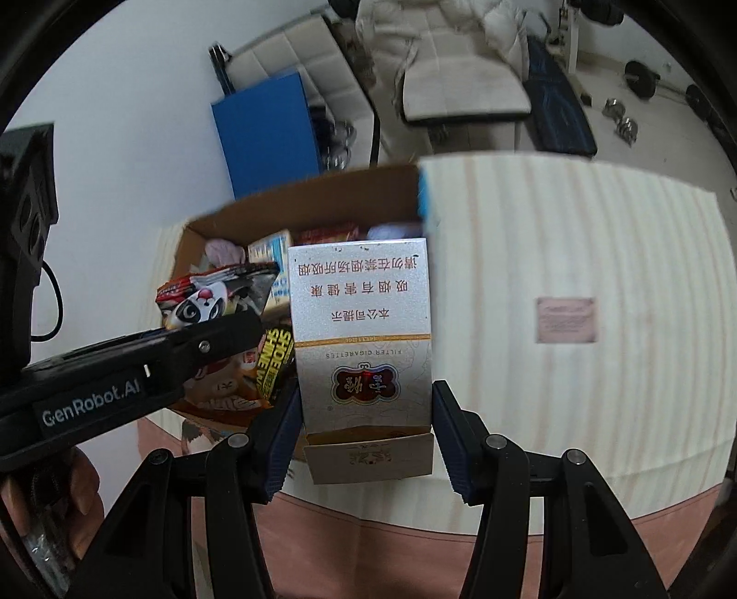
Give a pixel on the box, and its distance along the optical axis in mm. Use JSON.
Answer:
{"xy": [295, 203], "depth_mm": 286}

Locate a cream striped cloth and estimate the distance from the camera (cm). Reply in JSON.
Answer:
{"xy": [575, 257], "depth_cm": 24.6}

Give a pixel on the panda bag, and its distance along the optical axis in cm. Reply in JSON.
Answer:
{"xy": [201, 299], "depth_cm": 13.0}

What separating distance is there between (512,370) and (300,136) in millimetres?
762

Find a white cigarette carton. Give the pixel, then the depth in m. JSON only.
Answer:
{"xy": [365, 331], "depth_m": 0.120}

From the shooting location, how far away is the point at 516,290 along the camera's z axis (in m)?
0.27

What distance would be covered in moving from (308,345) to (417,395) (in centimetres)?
5.3

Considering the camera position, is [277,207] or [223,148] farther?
[223,148]

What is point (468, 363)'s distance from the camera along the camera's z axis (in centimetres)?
27.3

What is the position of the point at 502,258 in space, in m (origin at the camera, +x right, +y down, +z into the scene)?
(0.148, -0.058, 0.277)

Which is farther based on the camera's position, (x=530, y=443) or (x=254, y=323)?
(x=530, y=443)

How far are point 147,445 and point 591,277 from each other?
850 mm

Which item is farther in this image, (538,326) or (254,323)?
(538,326)

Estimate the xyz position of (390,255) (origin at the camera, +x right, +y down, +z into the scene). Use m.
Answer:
(0.011, -0.024, 0.119)

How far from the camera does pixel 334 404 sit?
0.395 feet

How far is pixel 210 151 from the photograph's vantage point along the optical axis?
25.66 inches

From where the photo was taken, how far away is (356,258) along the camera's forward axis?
0.386 ft

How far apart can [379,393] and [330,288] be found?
0.165ft

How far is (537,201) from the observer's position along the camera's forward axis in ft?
0.89

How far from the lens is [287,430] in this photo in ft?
0.30

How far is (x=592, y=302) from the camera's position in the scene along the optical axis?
232 millimetres
